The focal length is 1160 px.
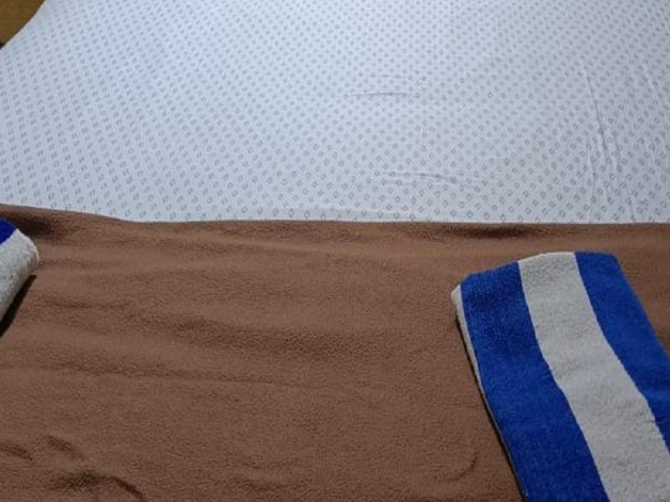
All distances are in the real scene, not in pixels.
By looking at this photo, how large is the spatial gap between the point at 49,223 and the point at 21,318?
209 millimetres

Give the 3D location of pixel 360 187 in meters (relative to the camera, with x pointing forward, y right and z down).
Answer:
(1.71, 0.04, -0.09)

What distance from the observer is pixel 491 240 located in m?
1.56

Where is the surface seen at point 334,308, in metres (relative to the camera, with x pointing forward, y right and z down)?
(1.44, 0.00, 0.07)

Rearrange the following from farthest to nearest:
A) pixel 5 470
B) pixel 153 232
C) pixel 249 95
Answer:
1. pixel 249 95
2. pixel 153 232
3. pixel 5 470

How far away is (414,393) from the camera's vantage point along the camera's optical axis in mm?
1300

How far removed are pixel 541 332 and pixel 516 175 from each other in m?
0.43

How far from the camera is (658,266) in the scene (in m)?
1.47

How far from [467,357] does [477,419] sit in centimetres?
11

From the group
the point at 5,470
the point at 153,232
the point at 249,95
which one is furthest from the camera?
the point at 249,95

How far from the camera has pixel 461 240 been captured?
1572 millimetres

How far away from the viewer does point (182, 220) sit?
1685 mm

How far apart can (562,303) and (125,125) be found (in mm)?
867

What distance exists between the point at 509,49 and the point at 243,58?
1.58 ft

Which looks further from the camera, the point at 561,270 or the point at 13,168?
the point at 13,168

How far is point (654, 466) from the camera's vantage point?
1121 mm

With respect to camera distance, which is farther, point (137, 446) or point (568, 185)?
point (568, 185)

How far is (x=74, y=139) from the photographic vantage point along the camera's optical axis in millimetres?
1893

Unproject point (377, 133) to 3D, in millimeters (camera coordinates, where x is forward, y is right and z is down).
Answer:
(1833, 67, -186)

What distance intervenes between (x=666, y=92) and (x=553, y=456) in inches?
37.2

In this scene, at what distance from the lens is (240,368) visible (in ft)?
4.45

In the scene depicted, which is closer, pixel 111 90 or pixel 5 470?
pixel 5 470

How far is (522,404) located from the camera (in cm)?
122
